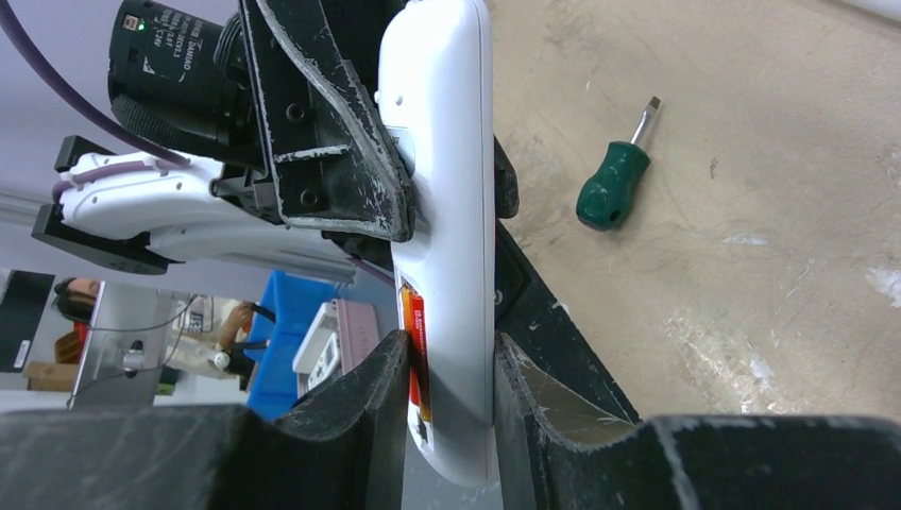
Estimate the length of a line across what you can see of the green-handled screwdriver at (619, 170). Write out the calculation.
True size: about 10.0 cm
Opposite edges: (591, 227), (656, 98)
Size in the image = sqrt((656 - 591)^2 + (227 - 98)^2) = 144 px
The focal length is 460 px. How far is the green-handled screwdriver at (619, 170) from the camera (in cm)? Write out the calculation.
Distance = focal length * true size / size in the image = 460 * 10.0 / 144 = 31.9 cm
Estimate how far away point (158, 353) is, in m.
1.05
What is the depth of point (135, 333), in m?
1.01
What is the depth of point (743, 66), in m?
0.27
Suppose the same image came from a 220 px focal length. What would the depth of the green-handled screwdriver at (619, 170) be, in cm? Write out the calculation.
Distance = focal length * true size / size in the image = 220 * 10.0 / 144 = 15.3 cm
